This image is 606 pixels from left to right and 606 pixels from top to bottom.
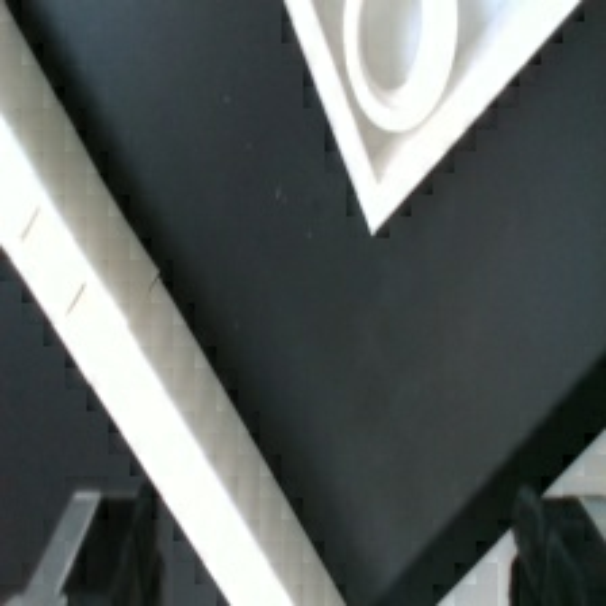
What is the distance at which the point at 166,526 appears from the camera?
20.0cm

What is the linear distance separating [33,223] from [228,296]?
0.224 ft

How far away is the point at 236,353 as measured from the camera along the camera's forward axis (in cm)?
18.1

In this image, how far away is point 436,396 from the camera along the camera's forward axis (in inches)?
7.17

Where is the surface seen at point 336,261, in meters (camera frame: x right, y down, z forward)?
(0.012, -0.008, 0.171)

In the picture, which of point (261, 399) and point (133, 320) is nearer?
point (133, 320)

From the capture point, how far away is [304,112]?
0.16 metres

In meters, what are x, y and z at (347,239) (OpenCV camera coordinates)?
(0.016, -0.013, 0.169)

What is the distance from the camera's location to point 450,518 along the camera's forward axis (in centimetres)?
19.5

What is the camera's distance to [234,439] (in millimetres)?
175

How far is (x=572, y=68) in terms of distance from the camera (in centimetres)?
15.3

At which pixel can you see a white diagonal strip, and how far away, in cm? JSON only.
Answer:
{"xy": [136, 353], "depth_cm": 15.0}

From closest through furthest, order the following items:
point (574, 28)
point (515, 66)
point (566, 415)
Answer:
1. point (515, 66)
2. point (574, 28)
3. point (566, 415)

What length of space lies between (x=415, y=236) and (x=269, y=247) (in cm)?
5.8

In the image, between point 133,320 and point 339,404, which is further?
point 339,404

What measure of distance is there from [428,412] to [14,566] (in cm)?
20.2

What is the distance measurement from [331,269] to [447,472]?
7.5cm

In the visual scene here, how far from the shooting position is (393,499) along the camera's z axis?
7.62 inches
